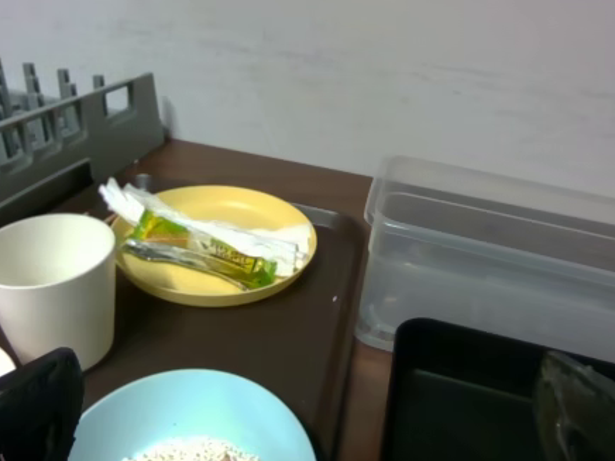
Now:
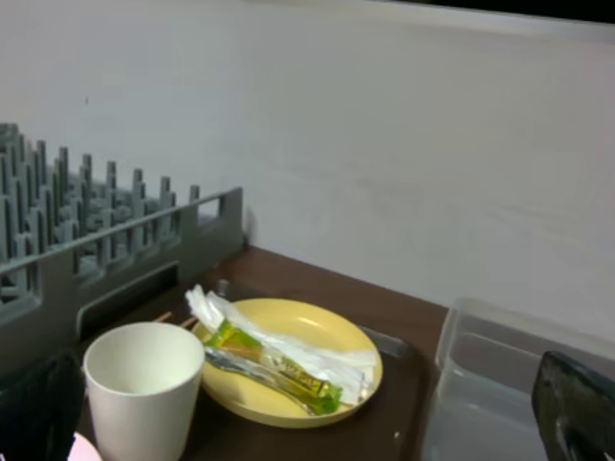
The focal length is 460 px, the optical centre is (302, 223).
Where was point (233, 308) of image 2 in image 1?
[155, 198]
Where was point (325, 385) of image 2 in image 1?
[258, 261]
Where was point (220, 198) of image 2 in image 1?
[128, 85]
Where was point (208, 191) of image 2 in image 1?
[112, 79]
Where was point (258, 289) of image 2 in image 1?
[183, 180]
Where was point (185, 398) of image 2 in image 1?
[99, 285]
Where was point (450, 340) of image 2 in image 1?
[378, 197]
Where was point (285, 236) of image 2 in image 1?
[208, 123]
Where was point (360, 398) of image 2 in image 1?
[295, 268]
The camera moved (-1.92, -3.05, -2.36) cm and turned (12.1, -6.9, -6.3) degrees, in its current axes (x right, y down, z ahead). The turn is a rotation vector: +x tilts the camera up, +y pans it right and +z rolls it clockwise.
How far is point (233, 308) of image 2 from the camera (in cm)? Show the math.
Match in image 1: (155, 198)
Lens distortion: small
Corrected for the turn = (155, 198) rotated by (-12.1, 6.9, 6.3) degrees = (212, 282)
Shift in y = 282 - 308 = -26 px
Pixels from centre = 282 - 223 = 59 px
Depth = (focal length × move down - pixels from centre × move ahead) / shift = (460 × (-3.05) - 59 × (-2.36)) / (-26) = (-1403 - (-139.24)) / (-26) = -1263.76 / (-26) = 48.6 cm
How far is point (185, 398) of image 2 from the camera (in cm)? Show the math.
Match in image 1: (99, 285)
Lens distortion: small
Corrected for the turn = (99, 285) rotated by (-12.1, 6.9, 6.3) degrees = (144, 363)
Shift in x = 144 - 185 = -41 px
Pixels from centre = 144 - 302 = -158 px
Depth = (focal length × move right - pixels from centre × move ahead) / shift = (460 × (-1.92) - (-158) × (-2.36)) / (-41) = (-883.2 - 372.88) / (-41) = -1256.08 / (-41) = 30.6 cm
